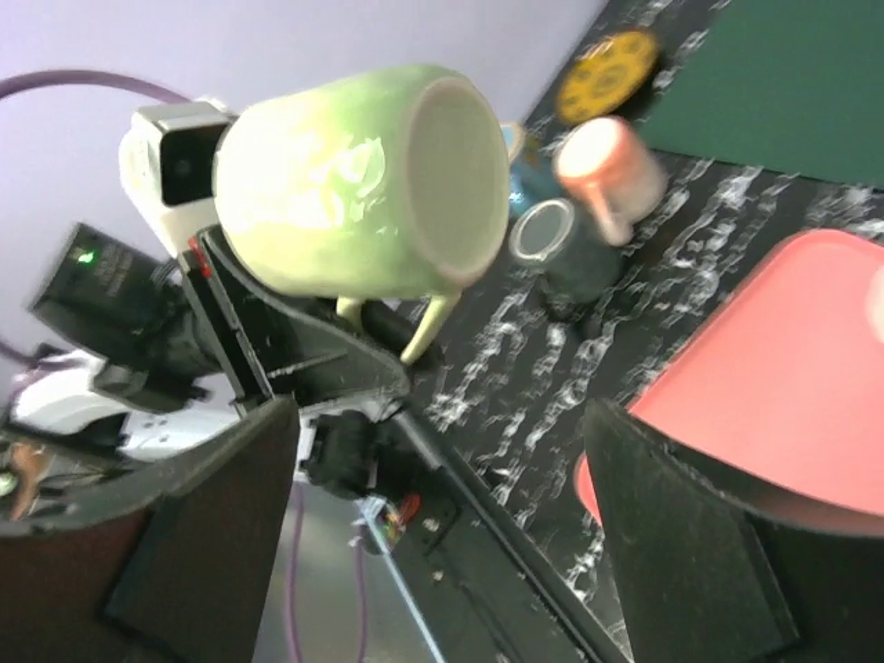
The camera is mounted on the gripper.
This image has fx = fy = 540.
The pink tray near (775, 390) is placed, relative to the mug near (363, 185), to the right in this shot.
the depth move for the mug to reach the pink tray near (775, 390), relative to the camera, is farther
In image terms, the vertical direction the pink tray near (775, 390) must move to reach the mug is up.
